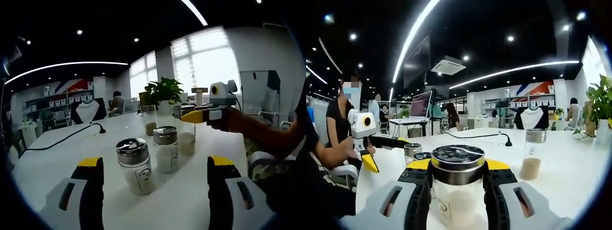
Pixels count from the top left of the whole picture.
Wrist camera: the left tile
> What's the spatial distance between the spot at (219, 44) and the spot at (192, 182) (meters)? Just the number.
2.683
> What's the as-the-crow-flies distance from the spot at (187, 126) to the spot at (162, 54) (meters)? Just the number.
3.159
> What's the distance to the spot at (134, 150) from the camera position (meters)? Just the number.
0.112
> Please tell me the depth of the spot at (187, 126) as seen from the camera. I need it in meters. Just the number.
0.221
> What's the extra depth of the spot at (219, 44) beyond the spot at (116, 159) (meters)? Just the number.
1.352
